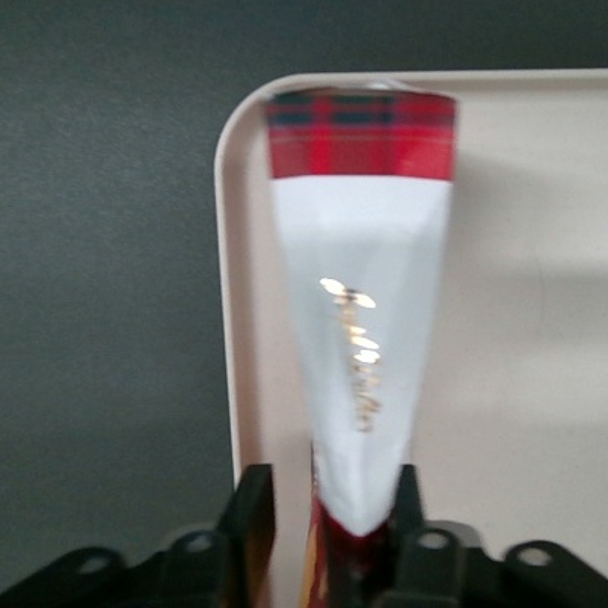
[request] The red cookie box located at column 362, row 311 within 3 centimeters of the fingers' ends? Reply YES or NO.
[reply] NO
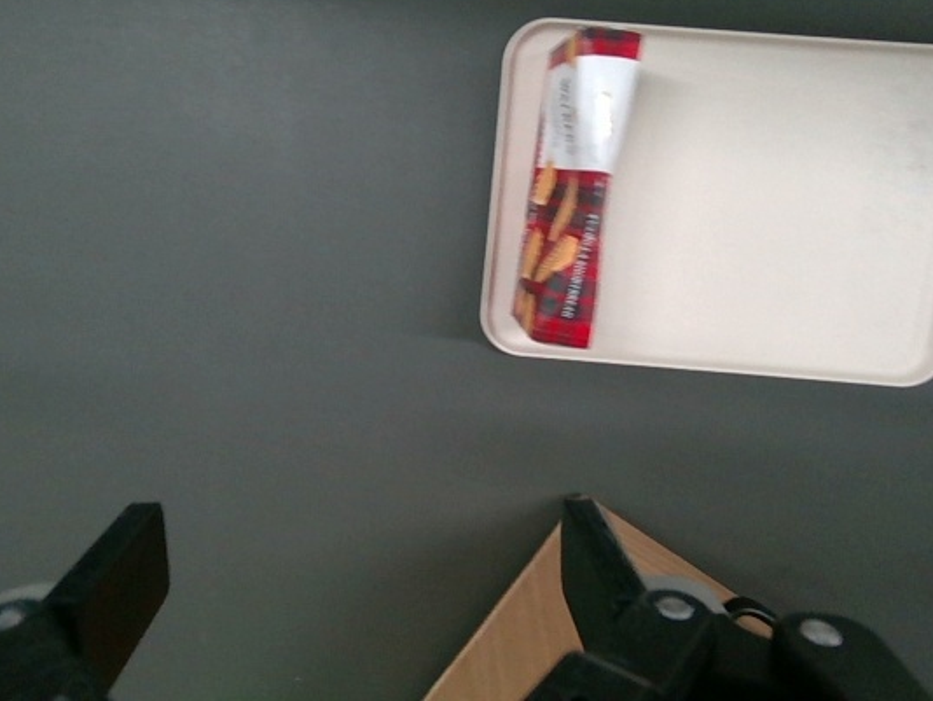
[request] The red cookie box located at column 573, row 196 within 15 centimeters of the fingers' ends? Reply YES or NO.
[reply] NO
